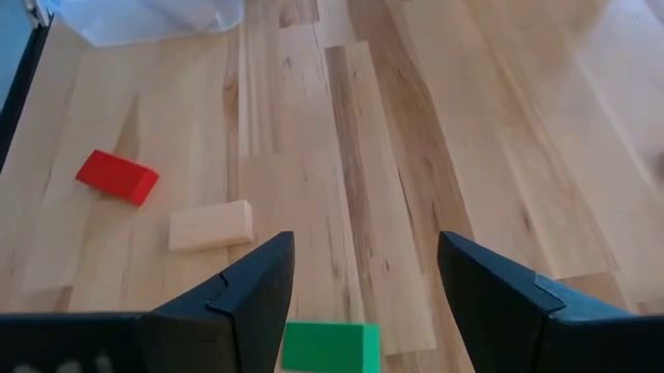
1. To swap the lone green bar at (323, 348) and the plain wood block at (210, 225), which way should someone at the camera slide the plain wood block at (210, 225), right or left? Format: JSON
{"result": "right"}
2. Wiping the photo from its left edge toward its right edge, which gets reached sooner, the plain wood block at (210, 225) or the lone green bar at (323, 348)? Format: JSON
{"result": "the plain wood block"}
